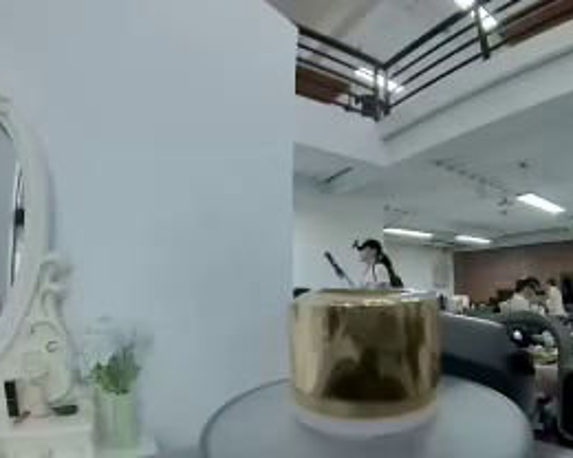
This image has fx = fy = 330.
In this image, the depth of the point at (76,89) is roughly 80 cm.
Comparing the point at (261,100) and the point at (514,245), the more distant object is the point at (514,245).
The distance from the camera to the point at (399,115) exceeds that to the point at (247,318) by 238 cm.
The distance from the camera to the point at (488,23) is 266 cm.
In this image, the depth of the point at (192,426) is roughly 79 cm.
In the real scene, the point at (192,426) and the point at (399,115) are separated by 336 cm, point to point.
